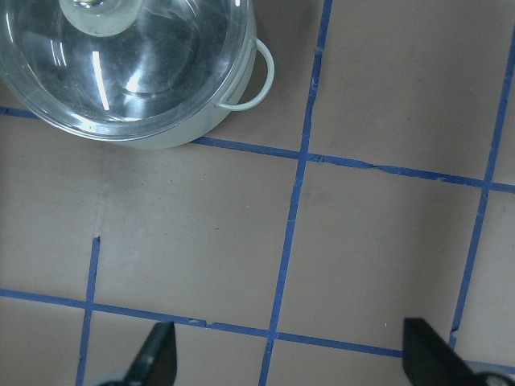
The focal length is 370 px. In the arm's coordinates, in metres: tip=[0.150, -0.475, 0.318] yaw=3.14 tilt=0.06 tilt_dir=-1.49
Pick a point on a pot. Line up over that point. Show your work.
Pot: at (84, 58)
Where the gripper would land: (271, 230)
Error right in the picture ≈ -0.188 m
Error up in the picture ≈ 0.193 m
Picture right, in the arm's axes = (cos(yaw), sin(yaw)) = (cos(3.14), sin(3.14)) = (-1.000, 0.002)
Picture up, in the arm's axes = (-sin(yaw), cos(yaw)) = (-0.002, -1.000)
Move = error right × picture right + error up × picture up = -0.188 × (-1.000, 0.002) + 0.193 × (-0.002, -1.000) = (0.188, -0.193) m
Goal = tip + move = (0.150, -0.475) + (0.188, -0.193) = (0.338, -0.668) m
Distance to move = √(0.188² + (-0.193)²) = 0.269 m
Lined up before the move (within 0.02 m)? 0.269 ≥ 0.02, so no
